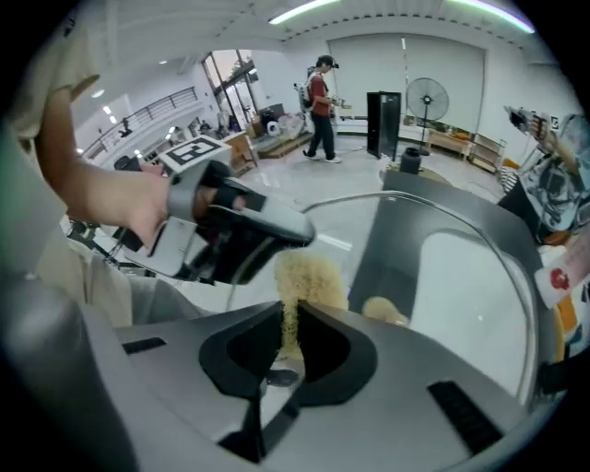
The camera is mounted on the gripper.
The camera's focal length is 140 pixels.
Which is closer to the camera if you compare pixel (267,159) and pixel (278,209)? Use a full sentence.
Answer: Between pixel (267,159) and pixel (278,209), the one more in the foreground is pixel (278,209).
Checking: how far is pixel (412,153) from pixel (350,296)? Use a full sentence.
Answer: The vector from pixel (412,153) to pixel (350,296) has a length of 102 centimetres.
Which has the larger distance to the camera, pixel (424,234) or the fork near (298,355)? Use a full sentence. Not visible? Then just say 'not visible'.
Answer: not visible
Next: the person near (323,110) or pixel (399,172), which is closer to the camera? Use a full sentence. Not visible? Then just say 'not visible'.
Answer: Of the person near (323,110) and pixel (399,172), the lower depth value goes to pixel (399,172).
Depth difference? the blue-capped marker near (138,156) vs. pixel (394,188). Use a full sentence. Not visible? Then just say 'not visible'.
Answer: not visible
